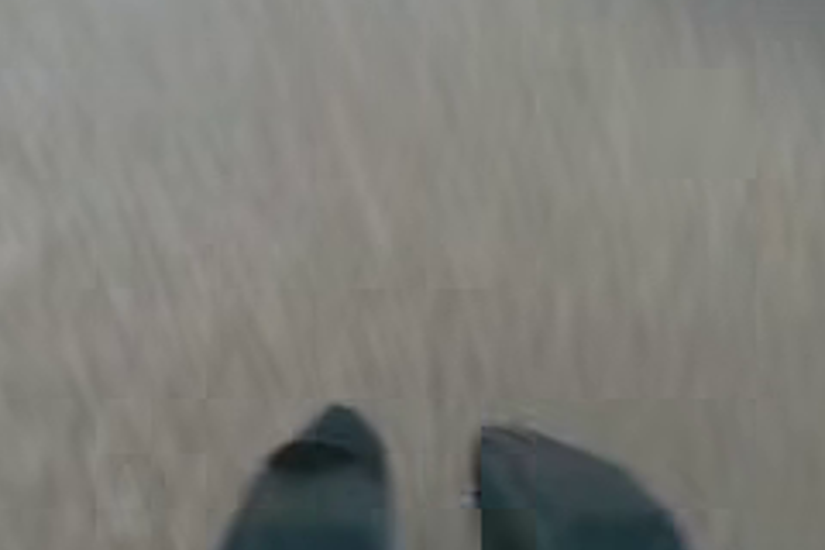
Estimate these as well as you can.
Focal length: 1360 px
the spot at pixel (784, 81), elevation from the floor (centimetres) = 0.0
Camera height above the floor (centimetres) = 11.8
